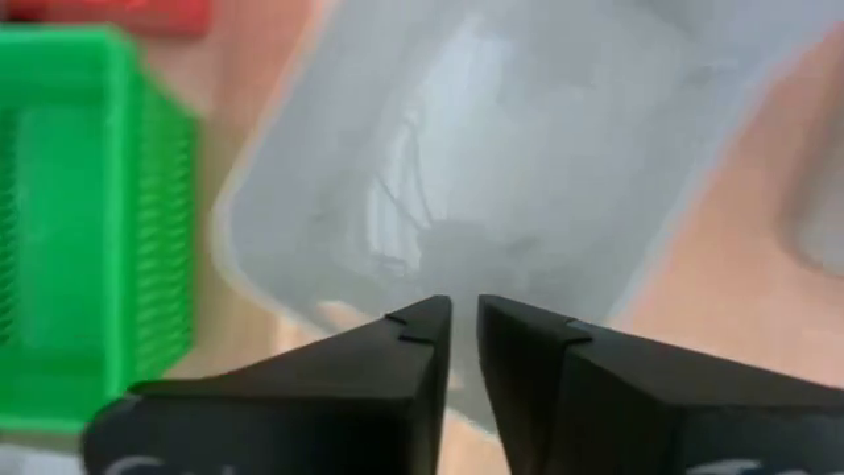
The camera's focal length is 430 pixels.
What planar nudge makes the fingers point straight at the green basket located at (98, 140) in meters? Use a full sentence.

Aligning the claw with the green basket in the gripper's own frame takes 0.181 metres left and 0.030 metres up.

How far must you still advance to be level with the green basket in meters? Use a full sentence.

In the gripper's forward direction, the gap from the tips to the green basket measures 0.127 metres.

